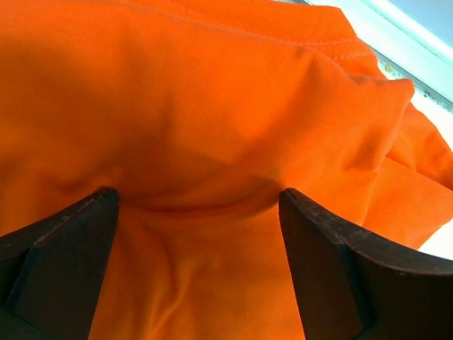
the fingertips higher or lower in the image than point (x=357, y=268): higher
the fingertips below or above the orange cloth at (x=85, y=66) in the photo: below
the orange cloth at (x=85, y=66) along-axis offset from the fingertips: 21 mm
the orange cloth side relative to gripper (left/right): left
